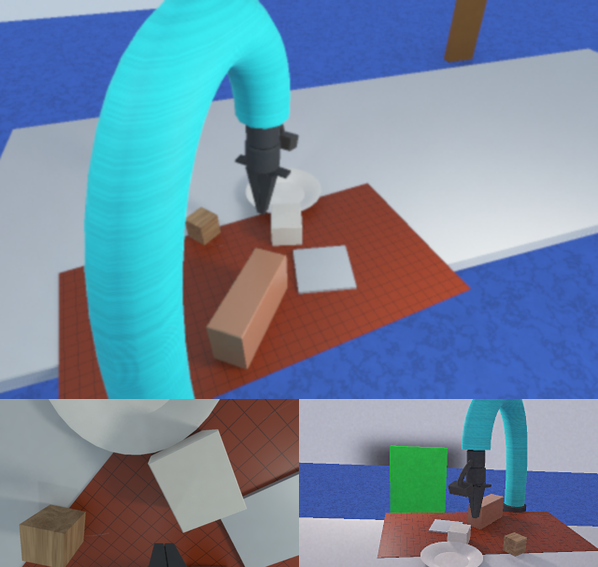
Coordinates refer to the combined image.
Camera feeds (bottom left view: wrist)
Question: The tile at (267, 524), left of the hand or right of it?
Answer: From what I can see, right.

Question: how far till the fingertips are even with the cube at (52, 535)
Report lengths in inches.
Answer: About 1.4 inches, forward only.

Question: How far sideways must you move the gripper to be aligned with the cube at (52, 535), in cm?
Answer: My estimate is 9.6 centimeters to the left.

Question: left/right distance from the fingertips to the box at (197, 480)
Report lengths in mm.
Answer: Estimate: 26 millimeters to the right.

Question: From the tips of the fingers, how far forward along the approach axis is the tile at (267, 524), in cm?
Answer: I'd say 5.8 centimeters.

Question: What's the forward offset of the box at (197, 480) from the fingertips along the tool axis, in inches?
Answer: Roughly 1.0 inches ahead of the tips.

